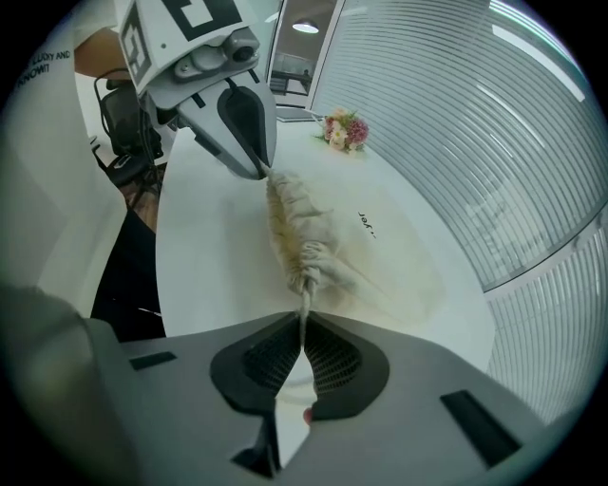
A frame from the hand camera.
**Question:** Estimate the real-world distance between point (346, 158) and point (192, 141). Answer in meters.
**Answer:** roughly 0.384 meters

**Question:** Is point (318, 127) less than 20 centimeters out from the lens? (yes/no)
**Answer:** no

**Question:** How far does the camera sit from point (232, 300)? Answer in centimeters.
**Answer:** roughly 12.5 centimeters

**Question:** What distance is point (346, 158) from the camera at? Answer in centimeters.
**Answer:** roughly 33.0 centimeters

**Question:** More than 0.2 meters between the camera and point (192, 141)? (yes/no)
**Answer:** yes

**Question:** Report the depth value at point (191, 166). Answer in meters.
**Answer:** roughly 0.203 meters

